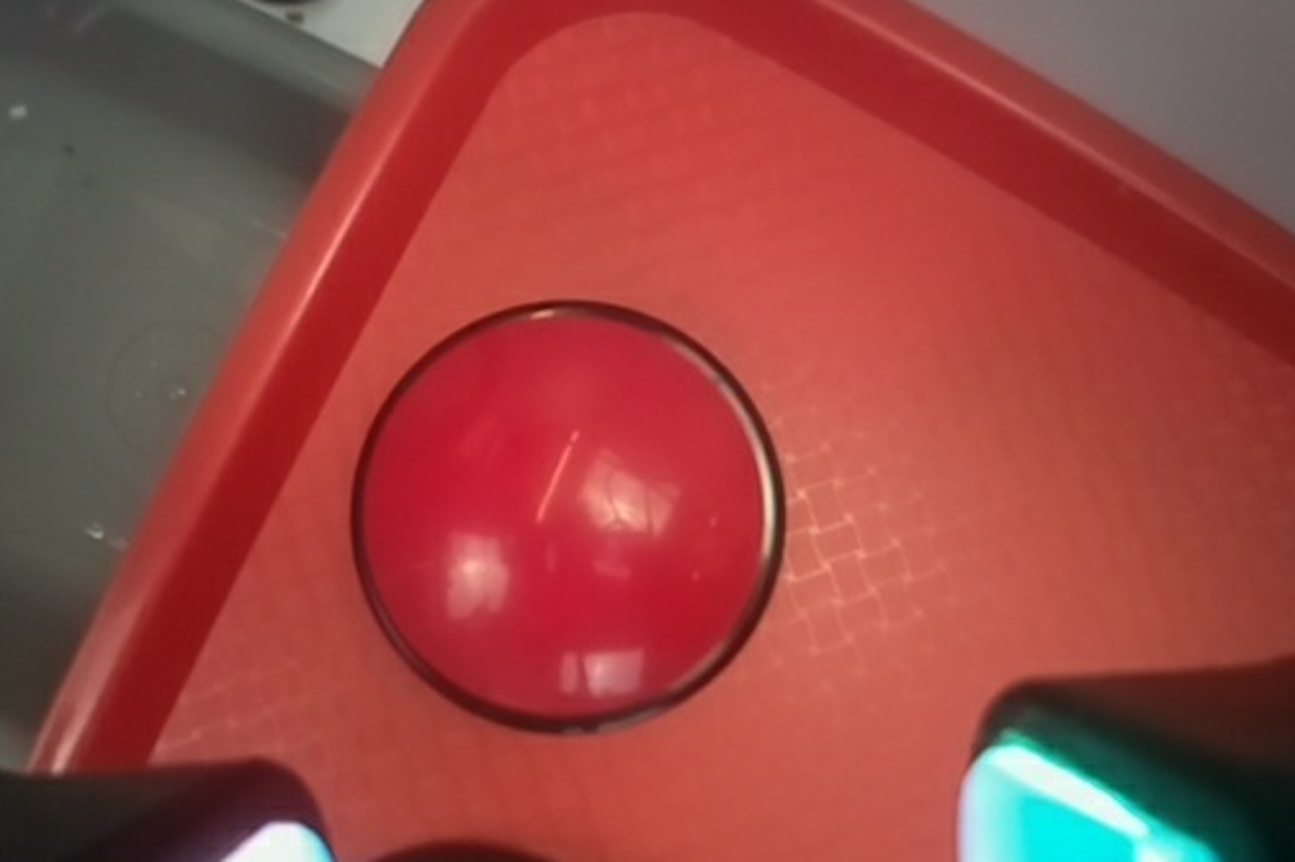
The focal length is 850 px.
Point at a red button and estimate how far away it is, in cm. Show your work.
Position in the image: (567, 497)
Endpoints: (356, 515), (781, 515)
Apparent size = 781 - 356 = 425 px
Physical size ≈ 7.6 cm
Depth = focal length × physical size / apparent size = 850 × 7.6 / 425 = 15.2 cm
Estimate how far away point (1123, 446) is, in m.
0.19
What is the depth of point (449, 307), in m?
0.18
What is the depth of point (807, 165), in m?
0.18
